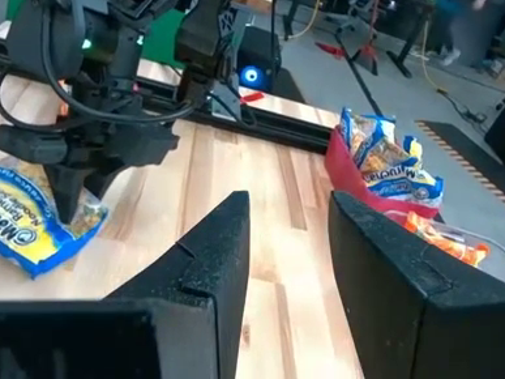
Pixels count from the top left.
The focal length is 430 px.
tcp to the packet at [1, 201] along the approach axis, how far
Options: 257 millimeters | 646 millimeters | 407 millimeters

257 millimeters

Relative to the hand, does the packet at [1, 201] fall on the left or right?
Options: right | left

left

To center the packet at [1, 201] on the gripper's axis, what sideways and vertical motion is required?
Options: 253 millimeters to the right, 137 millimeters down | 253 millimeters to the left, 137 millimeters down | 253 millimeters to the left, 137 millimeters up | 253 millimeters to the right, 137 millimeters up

253 millimeters to the left, 137 millimeters down

